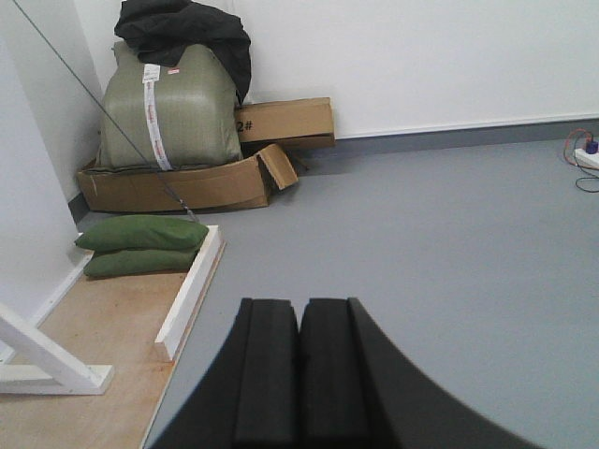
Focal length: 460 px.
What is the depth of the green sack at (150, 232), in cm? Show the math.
True size ≈ 46.3 cm
Edge pixels: (81, 235), (207, 230)
Size in the image = sqrt((207 - 81)^2 + (235 - 230)^2) = 126 px
Distance = focal length * true size / size in the image = 460 * 46.3 / 126 = 169.0 cm
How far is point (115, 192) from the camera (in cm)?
214.4
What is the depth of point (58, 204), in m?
1.724
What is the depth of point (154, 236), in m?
1.681
